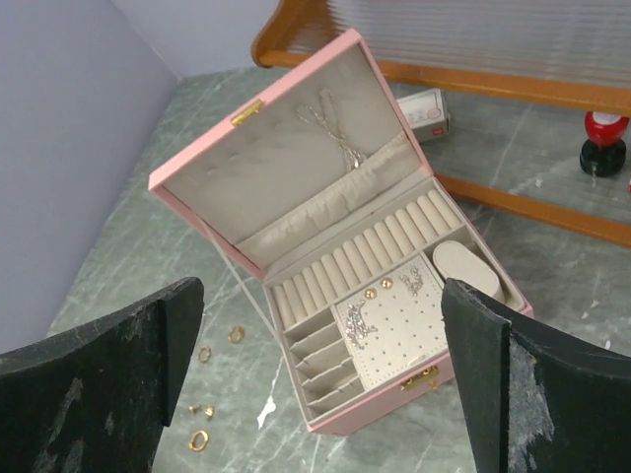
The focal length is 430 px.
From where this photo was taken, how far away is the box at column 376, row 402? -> 0.392 meters
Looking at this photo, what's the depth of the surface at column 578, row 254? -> 0.421 meters
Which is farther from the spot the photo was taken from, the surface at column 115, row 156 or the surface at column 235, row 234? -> the surface at column 115, row 156
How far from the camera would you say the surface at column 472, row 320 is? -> 0.112 meters
